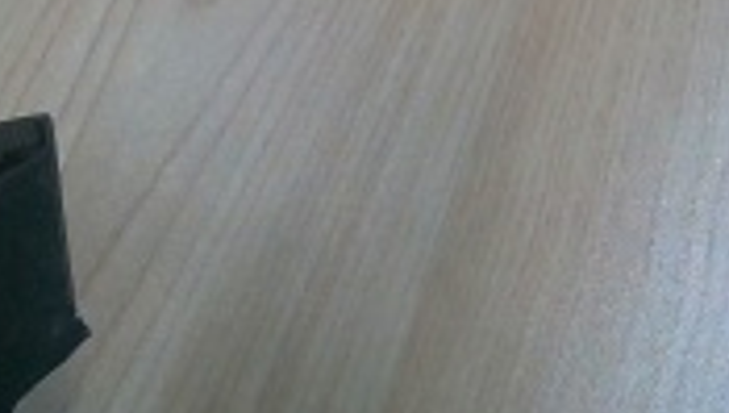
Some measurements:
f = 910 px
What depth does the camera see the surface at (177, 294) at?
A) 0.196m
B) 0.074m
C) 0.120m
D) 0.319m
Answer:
C)
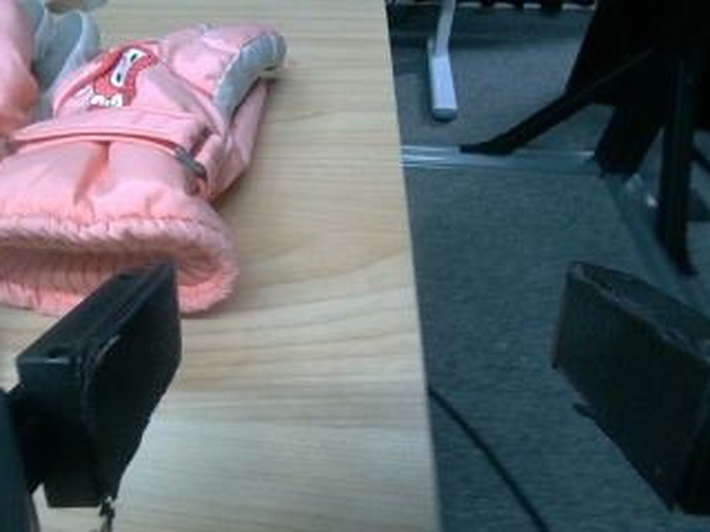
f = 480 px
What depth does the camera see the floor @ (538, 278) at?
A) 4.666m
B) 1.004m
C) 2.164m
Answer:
B)
